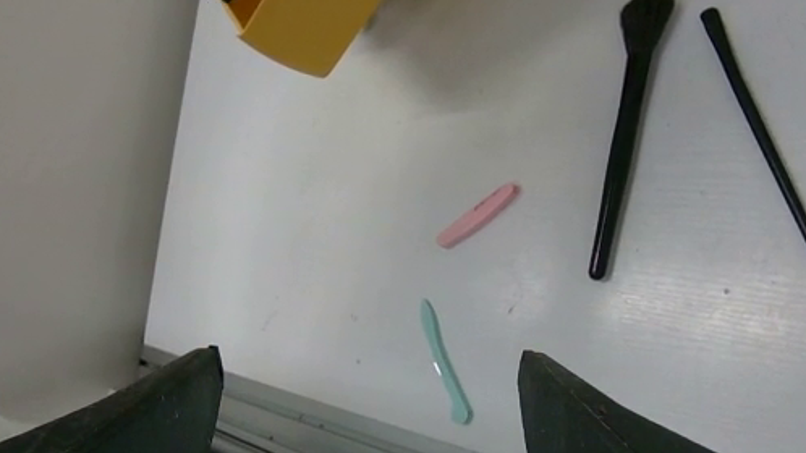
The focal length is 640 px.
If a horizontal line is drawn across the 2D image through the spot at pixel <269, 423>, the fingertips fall above it.
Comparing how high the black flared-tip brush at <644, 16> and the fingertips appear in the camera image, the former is higher.
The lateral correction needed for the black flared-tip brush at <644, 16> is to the right.
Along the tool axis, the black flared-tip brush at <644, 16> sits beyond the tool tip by 12.6 in.
